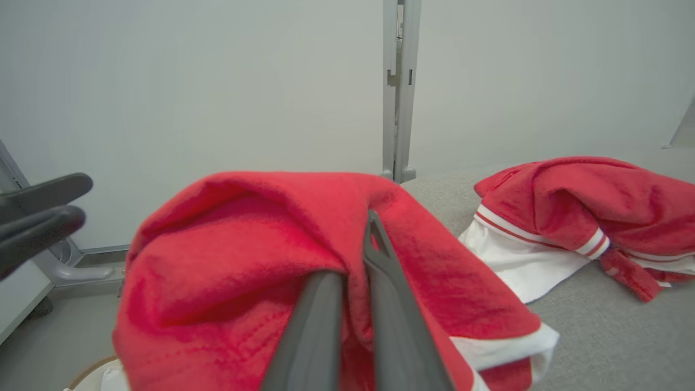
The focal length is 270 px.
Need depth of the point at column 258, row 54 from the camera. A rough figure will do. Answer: roughly 597 millimeters
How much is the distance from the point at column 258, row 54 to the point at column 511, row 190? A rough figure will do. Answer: roughly 580 millimeters
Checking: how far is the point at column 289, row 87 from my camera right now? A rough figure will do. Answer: roughly 639 millimeters
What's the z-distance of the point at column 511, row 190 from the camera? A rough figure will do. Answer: roughly 275 millimeters
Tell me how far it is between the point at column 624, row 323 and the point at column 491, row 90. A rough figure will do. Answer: roughly 638 millimeters
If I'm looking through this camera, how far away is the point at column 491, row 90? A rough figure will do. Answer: roughly 702 millimeters
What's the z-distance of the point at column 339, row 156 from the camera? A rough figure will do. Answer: roughly 742 millimeters
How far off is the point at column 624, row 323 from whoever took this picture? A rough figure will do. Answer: roughly 215 millimeters
